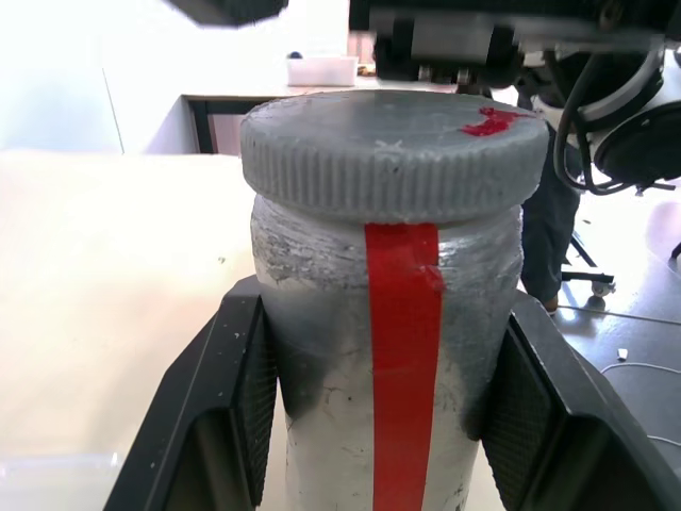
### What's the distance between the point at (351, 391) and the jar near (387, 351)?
distance from the point at (351, 391) to the jar near (387, 351) is roughly 0.010 m

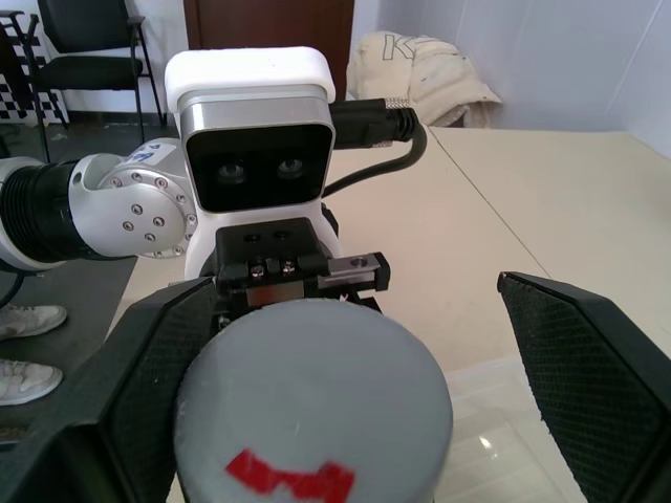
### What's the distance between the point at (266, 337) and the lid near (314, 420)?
distance from the point at (266, 337) to the lid near (314, 420) is roughly 0.018 m

